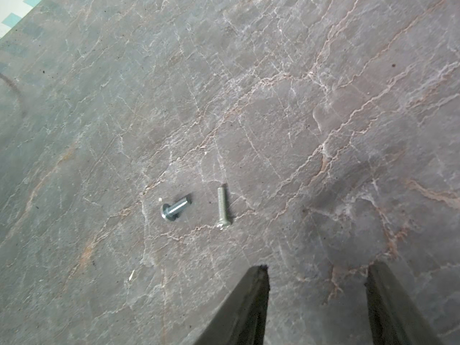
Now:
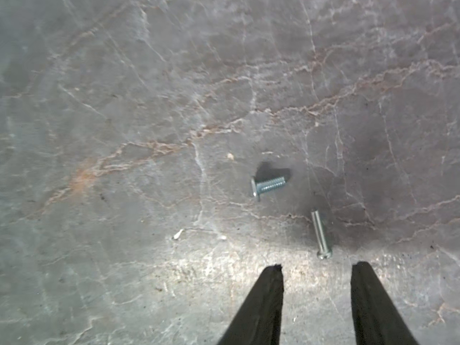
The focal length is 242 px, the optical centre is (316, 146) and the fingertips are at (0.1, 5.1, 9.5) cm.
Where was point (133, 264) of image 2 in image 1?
[105, 314]
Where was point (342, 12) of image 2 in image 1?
[210, 83]
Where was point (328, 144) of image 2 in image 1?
[214, 162]
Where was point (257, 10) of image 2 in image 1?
[170, 107]
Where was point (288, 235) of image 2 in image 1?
[197, 246]
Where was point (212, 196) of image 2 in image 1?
[151, 234]
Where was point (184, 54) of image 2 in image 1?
[138, 149]
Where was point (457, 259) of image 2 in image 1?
[329, 213]
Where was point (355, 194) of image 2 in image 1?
[236, 190]
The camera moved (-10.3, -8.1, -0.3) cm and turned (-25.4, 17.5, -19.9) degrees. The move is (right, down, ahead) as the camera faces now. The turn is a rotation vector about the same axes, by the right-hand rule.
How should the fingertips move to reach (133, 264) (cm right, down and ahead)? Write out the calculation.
Same point in image 1: (105, 314)
Lens distortion: small
With the camera's turn undone = (105, 314) rotated by (25.4, -17.5, 19.9) degrees = (-67, 115)
Parallax in x = -67 − 133 = -200 px
Pixels from centre = -67 − 316 = -383 px
Depth = (focal length × move right − pixels from centre × move ahead) ÷ parallax = (242 × (-10.3) − (-383) × (-0.3)) ÷ (-200) = (-2492.6 − 114.9) ÷ (-200) = -2607.5 ÷ (-200) = 13.0 cm
Right of the camera ≈ -9.8 cm
Down from the camera ≈ 5.9 cm
From the fingertips = (right, down, depth) − fingertips = (-9.8, 5.9, 13.0) − (0.1, 5.1, 9.5) = (-9.9, 0.8, 3.5) cm
Would closing now pinch that exact spot? no
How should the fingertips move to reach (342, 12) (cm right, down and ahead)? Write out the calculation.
Same point in image 1: (210, 83)
Lens distortion: small
With the camera's turn undone = (210, 83) rotated by (25.4, -17.5, 19.9) degrees = (116, -172)
Parallax in x = 116 − 342 = -226 px
Pixels from centre = 116 − 316 = -200 px
Depth = (focal length × move right − pixels from centre × move ahead) ÷ parallax = (242 × (-10.3) − (-200) × (-0.3)) ÷ (-226) = (-2492.6 − 60) ÷ (-226) = -2552.6 ÷ (-226) = 11.3 cm
Right of the camera ≈ 1.2 cm
Down from the camera ≈ -5.8 cm
From the fingertips = (right, down, depth) − fingertips = (1.2, -5.8, 11.3) − (0.1, 5.1, 9.5) = (1.1, -10.9, 1.8) cm
Would closing now pinch that exact spot? no
